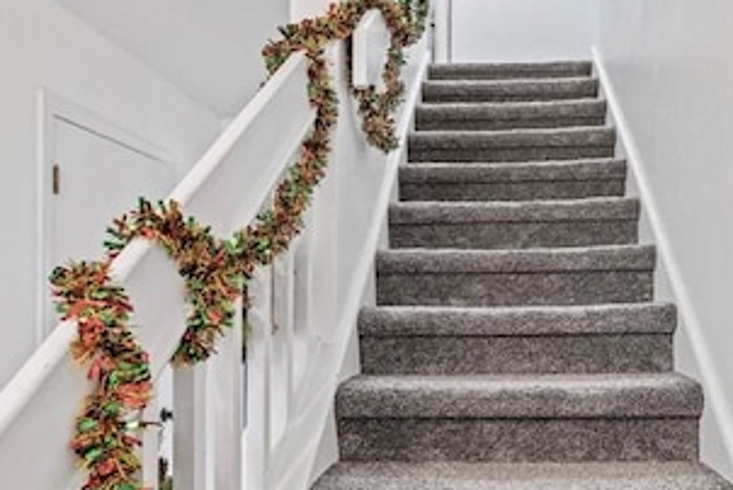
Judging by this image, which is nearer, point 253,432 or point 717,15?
point 253,432

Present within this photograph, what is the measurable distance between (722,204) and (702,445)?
521mm

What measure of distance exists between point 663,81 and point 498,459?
1.21 m

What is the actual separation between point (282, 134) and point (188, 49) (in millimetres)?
1762

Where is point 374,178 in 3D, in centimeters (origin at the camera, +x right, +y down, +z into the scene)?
(4, -20, 225)

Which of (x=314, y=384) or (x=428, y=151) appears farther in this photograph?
(x=428, y=151)

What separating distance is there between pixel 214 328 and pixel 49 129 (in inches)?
69.5

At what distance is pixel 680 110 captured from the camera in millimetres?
1797

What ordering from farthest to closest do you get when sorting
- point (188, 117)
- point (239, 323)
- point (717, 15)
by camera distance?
point (188, 117) > point (717, 15) > point (239, 323)

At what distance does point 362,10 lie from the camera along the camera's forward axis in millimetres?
1887

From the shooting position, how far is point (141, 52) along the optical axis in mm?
2988

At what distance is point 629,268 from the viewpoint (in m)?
2.00

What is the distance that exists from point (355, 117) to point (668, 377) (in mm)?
1040

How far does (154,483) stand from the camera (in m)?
0.84

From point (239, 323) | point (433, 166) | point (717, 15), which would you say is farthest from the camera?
point (433, 166)

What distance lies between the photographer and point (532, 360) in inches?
71.1

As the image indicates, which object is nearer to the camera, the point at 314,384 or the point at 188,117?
the point at 314,384

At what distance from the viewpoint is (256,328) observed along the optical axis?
129 centimetres

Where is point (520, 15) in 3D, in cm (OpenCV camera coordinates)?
(112, -160, 515)

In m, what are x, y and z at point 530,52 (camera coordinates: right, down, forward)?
(1.18, -1.34, 5.10)

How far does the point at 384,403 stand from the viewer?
158cm

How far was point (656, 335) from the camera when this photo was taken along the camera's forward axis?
1749 mm

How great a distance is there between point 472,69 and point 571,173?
136cm
